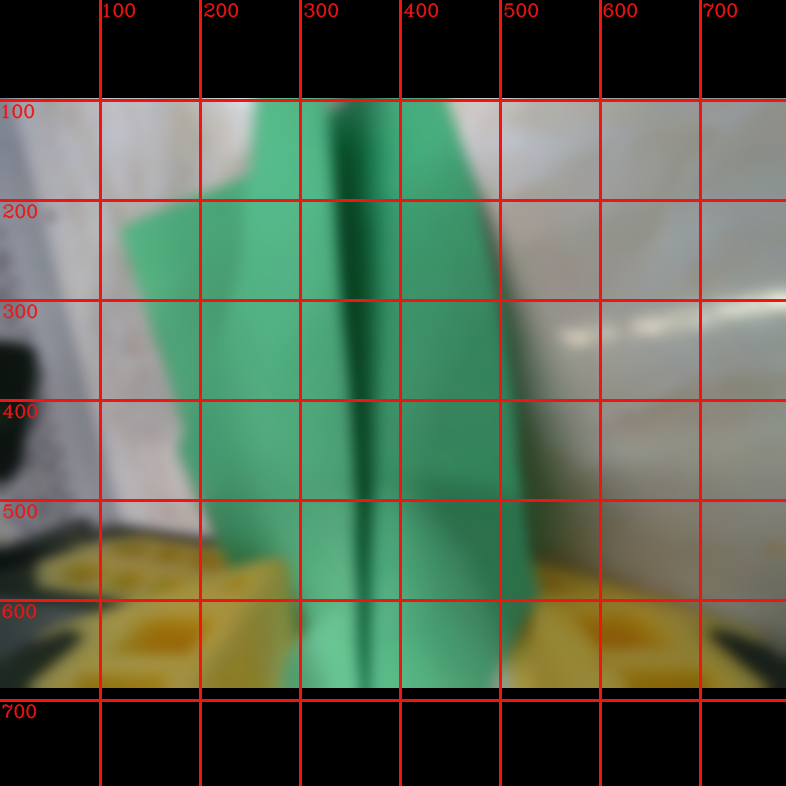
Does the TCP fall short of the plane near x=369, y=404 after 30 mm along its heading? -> No.
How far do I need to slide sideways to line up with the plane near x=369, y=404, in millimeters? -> 5 left
